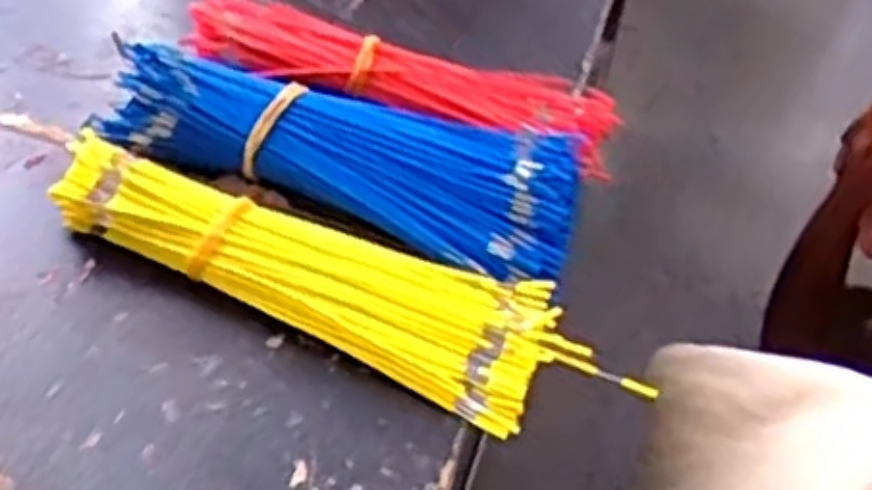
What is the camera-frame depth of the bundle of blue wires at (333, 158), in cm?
59.9
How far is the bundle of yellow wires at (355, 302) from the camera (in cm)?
53.3
